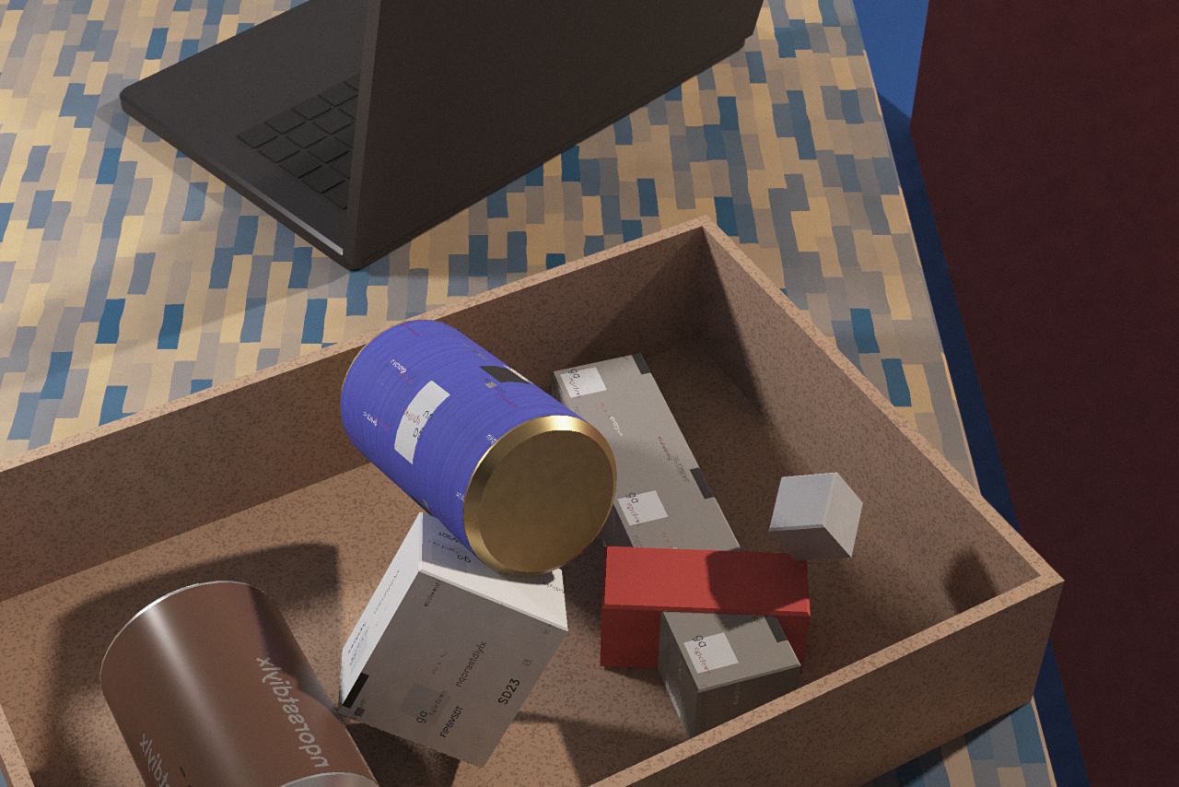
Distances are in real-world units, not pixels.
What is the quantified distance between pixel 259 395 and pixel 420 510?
92mm

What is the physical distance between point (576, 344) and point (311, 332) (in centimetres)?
14.1

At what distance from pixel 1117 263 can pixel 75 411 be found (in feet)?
3.69

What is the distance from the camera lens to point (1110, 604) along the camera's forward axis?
1.78 metres

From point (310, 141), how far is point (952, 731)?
1.612ft

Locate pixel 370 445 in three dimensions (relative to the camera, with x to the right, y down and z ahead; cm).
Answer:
(-8.9, 2.1, 75.9)

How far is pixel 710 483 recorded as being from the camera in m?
0.86

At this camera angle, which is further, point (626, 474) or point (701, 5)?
point (701, 5)

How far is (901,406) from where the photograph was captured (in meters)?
0.90

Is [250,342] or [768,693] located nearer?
[768,693]

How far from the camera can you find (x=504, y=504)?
69.3cm

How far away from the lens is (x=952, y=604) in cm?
78.9

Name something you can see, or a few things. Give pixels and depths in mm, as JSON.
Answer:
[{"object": "box", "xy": [449, 646], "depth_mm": 700}, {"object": "block", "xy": [816, 517], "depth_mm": 744}]

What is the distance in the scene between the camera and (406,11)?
33.10 inches

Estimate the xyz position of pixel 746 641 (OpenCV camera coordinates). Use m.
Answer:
(0.062, 0.098, 0.741)

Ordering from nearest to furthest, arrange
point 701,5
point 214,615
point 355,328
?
point 214,615
point 355,328
point 701,5

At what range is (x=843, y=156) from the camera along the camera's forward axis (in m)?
1.05

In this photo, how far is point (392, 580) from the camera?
71.6cm
